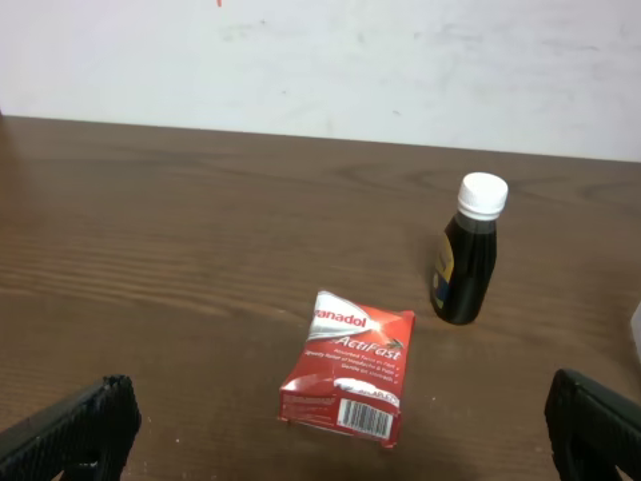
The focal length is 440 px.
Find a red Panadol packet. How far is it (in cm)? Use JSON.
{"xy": [342, 389], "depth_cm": 24.1}
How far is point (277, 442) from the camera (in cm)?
25.1
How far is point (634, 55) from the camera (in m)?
0.493
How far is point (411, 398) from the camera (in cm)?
27.8
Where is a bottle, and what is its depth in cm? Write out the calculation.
Location: (464, 269)
Edges: (443, 240), (496, 256)
Size in the image = √((496 - 443)² + (256 - 240)²) = 55 px
True size ≈ 3.7 cm
Distance from the camera = focal length × true size / size in the image = 440 × 3.7 / 55 = 29.6 cm
